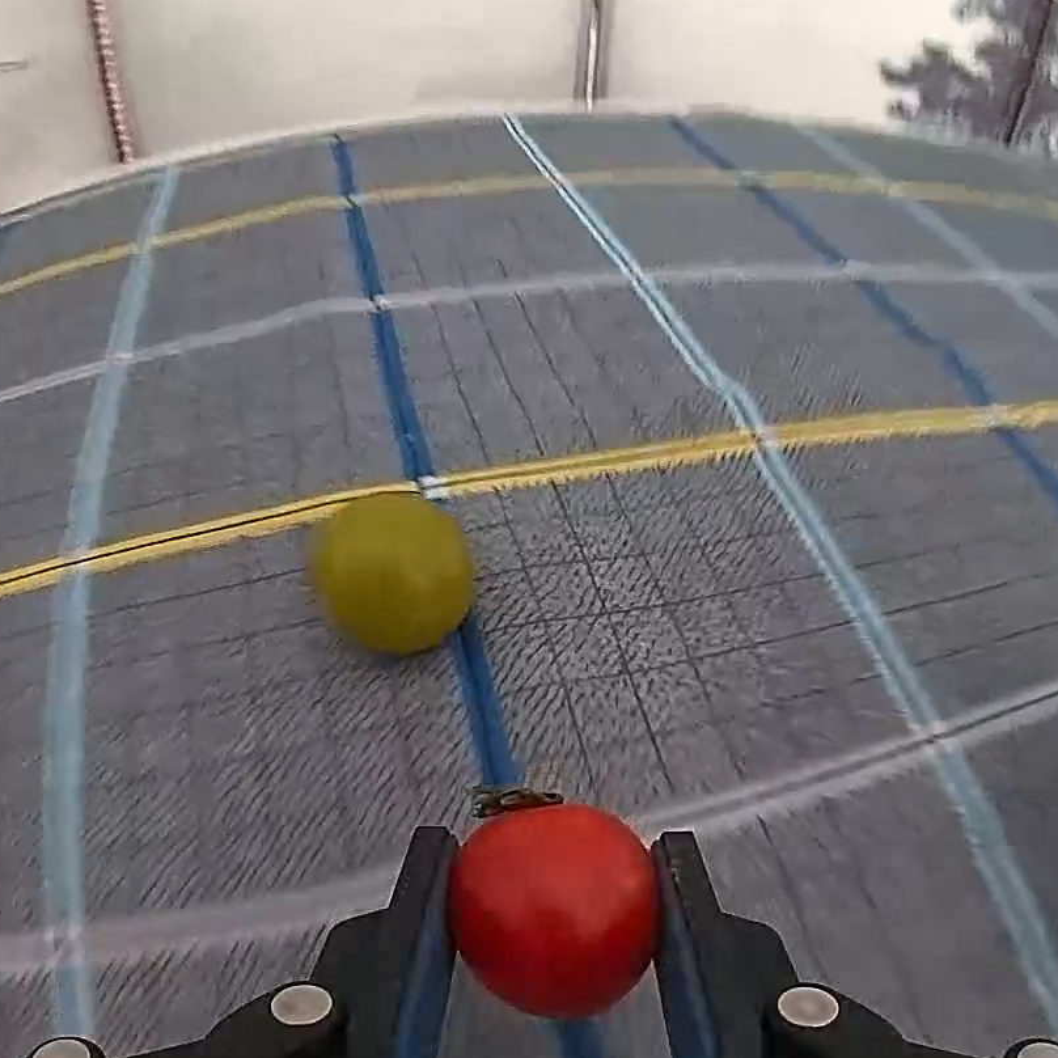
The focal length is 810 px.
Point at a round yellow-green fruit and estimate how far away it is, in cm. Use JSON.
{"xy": [389, 568], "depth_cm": 16.6}
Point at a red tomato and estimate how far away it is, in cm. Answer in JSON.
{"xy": [557, 912], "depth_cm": 9.8}
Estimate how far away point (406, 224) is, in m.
0.318
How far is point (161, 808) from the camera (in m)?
0.159
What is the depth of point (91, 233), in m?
0.328
